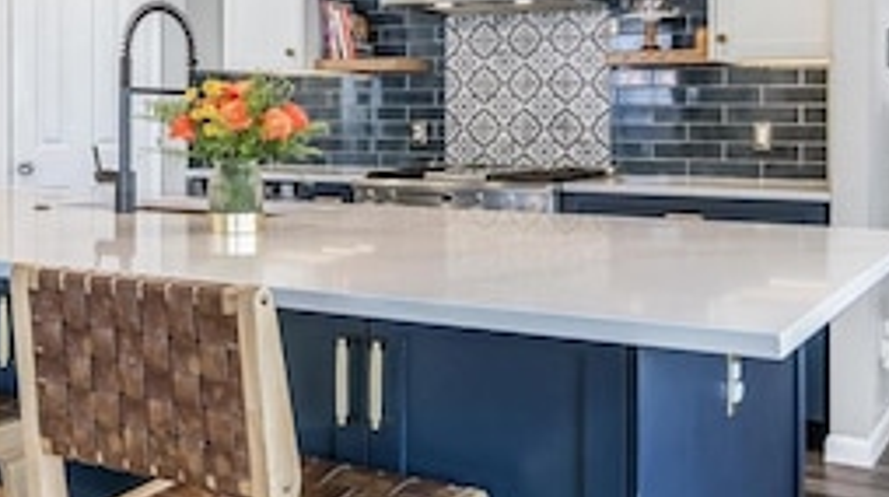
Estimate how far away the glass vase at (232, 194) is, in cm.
225.6
